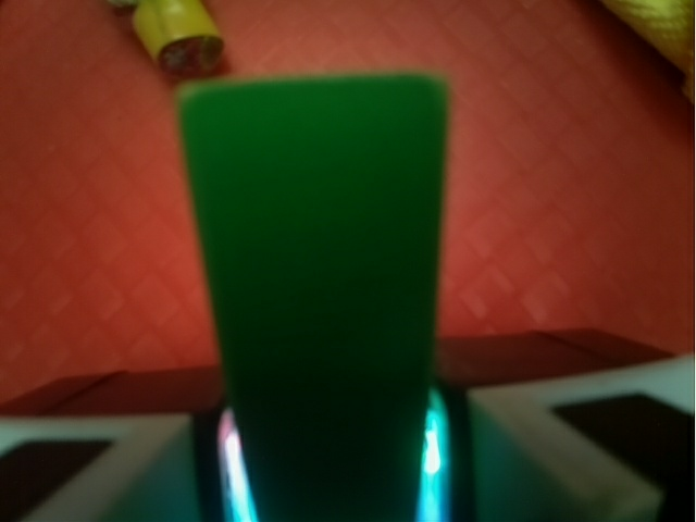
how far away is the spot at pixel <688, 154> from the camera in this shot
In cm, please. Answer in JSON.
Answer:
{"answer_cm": 7.1}
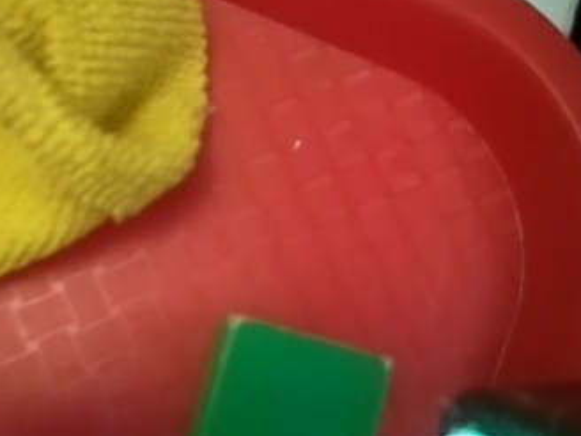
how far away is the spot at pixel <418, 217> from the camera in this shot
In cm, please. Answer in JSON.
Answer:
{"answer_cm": 12.3}
